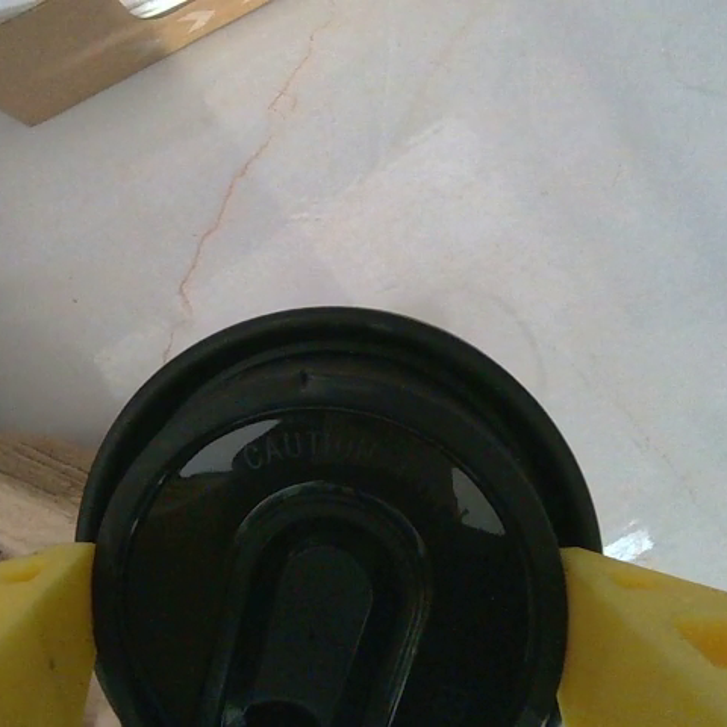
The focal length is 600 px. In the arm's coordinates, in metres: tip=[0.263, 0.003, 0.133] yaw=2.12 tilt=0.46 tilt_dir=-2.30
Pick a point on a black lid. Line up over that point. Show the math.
Black lid: pixel (335, 500)
Where the gripper would land: (325, 576)
Gap right in the picture ≈ 0.003 m
Gap up in the picture ≈ 0.016 m
Picture right, in the arm's axes = (cos(yaw), sin(yaw)) = (cos(2.12), sin(2.12)) = (-0.522, 0.853)
Picture up, in the arm's axes = (-sin(yaw), cos(yaw)) = (-0.853, -0.522)
Move = gap right × picture right + gap up × picture up = 0.003 × (-0.522, 0.853) + 0.016 × (-0.853, -0.522) = (-0.015, -0.006) m
New position = tip + move = (0.263, 0.003) + (-0.015, -0.006) = (0.248, -0.003) m
Length of the move = √((-0.015)² + (-0.006)²) = 0.016 m
Lined up to begin with (within 0.02 m)? 0.016 < 0.02, so yes
